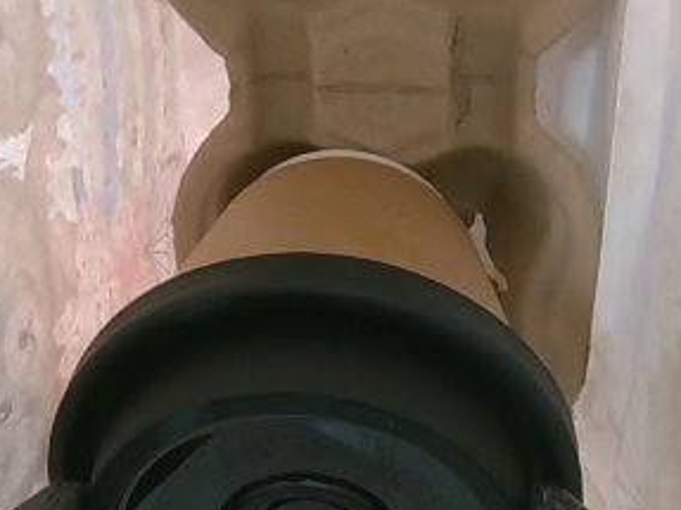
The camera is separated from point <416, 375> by 0.126 metres.
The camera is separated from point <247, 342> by 0.126 metres.
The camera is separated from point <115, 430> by 0.132 metres.
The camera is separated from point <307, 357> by 0.124 metres.
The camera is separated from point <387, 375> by 0.124 metres.
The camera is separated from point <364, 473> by 0.125 metres.
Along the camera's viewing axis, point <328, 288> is 0.127 metres out.
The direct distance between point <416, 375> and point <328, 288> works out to 0.017 metres.
